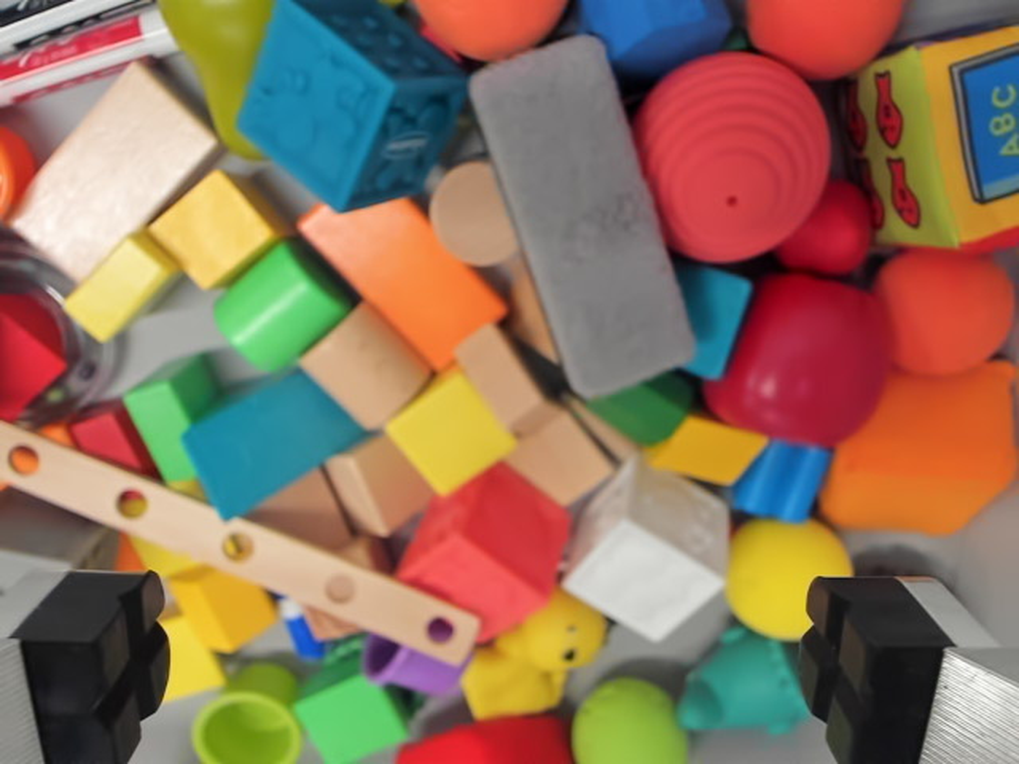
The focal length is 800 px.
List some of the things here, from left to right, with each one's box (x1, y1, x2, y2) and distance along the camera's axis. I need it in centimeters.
- wooden strip with holes: [0, 422, 479, 664]; 36.0 cm
- red cube: [68, 401, 158, 477]; 36.1 cm
- teal rectangular block: [124, 355, 223, 482]; 35.1 cm
- blue textured cube: [183, 371, 365, 519]; 36.4 cm
- green cylinder block: [215, 240, 352, 372]; 34.6 cm
- blue textured cube: [239, 0, 467, 212]; 28.4 cm
- orange rectangular block: [247, 468, 352, 551]; 39.0 cm
- orange rectangular block: [299, 199, 506, 371]; 35.6 cm
- orange rectangular block: [301, 302, 431, 430]; 35.5 cm
- orange rectangular block: [325, 435, 433, 536]; 39.0 cm
- red cube: [398, 465, 570, 641]; 35.3 cm
- orange rectangular block: [455, 325, 557, 435]; 35.1 cm
- gray felt eraser: [470, 37, 694, 398]; 29.7 cm
- orange rectangular block: [505, 409, 613, 506]; 38.6 cm
- blue textured cube: [580, 0, 732, 81]; 29.5 cm
- red ribbed cup: [634, 53, 831, 263]; 29.8 cm
- blue textured cube: [677, 263, 753, 379]; 33.3 cm
- yellow ball: [726, 520, 852, 641]; 38.2 cm
- blue textured cube: [734, 439, 833, 524]; 37.6 cm

